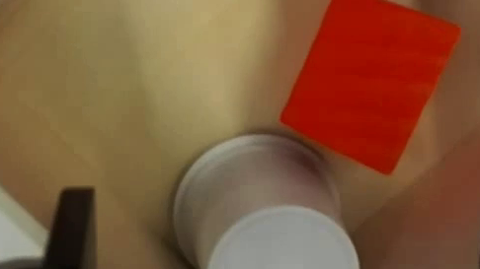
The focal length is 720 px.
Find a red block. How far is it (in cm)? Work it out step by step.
Pixel: (379, 52)
Edges: (334, 150), (400, 6)
Span in pixels = sqrt((400 - 334)^2 + (150 - 6)^2) = 158 px
True span ≈ 3.9 cm
Depth = focal length * true span / span in pixels = 720 * 3.9 / 158 = 17.8 cm
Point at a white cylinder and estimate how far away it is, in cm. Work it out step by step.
Pixel: (266, 244)
Edges: (193, 263), (340, 218)
Span in pixels = sqrt((340 - 193)^2 + (263 - 218)^2) = 154 px
True span ≈ 3.8 cm
Depth = focal length * true span / span in pixels = 720 * 3.8 / 154 = 17.8 cm
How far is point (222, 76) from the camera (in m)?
0.22
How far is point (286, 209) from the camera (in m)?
0.17
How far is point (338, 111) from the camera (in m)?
0.18
